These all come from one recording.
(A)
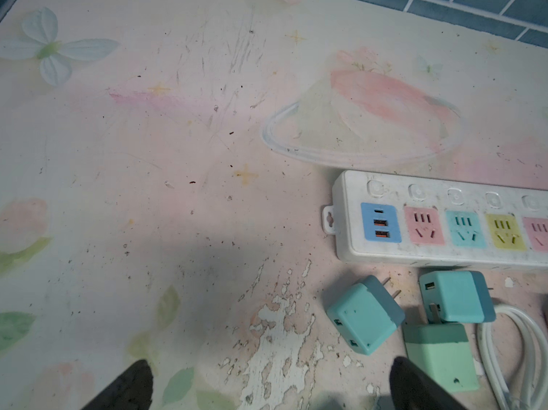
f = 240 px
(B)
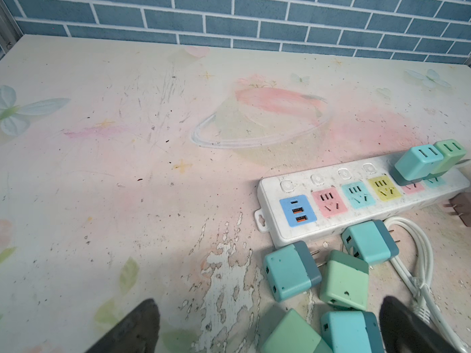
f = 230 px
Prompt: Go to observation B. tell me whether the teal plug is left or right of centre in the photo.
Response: right

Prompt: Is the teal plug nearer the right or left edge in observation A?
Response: right

